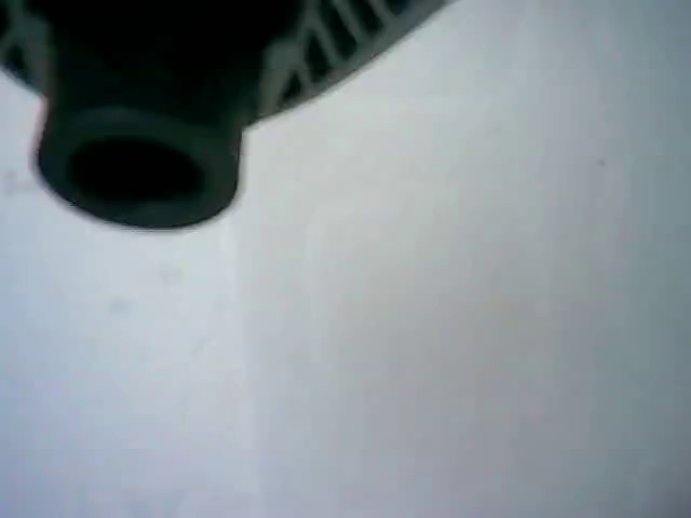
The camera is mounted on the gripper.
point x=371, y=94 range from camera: 25.3cm
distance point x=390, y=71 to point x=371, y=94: 1.4cm
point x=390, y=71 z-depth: 25.0cm
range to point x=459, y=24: 24.3cm
